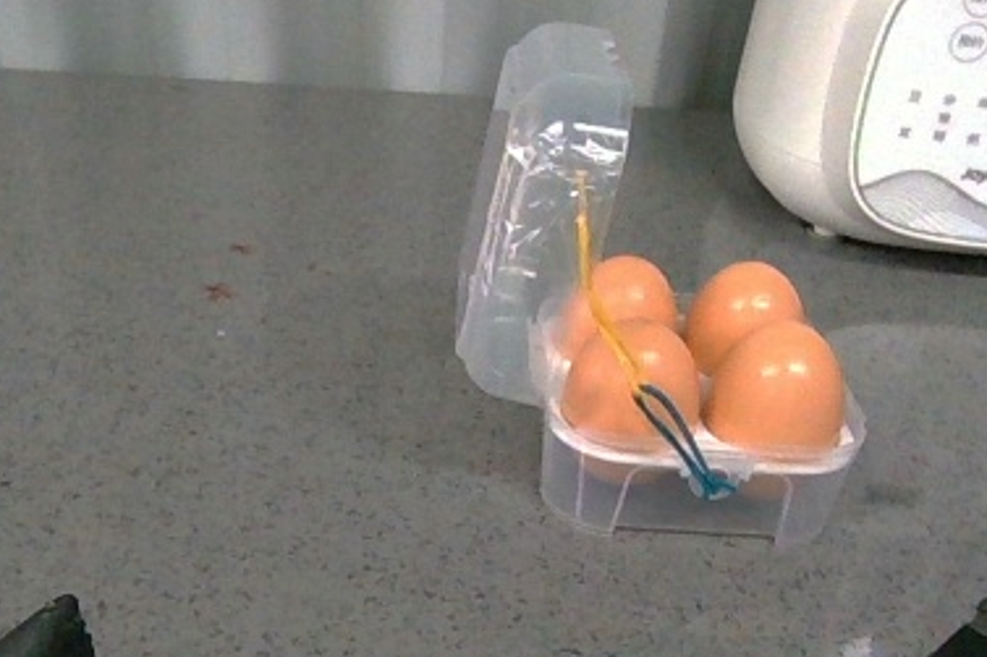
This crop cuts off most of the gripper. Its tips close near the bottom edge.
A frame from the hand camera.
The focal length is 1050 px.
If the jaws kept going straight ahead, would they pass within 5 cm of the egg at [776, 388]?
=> No.
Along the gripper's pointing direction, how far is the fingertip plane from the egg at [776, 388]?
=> Approximately 19.7 cm.
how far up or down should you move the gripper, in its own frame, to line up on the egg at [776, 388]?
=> 7.9 cm down.
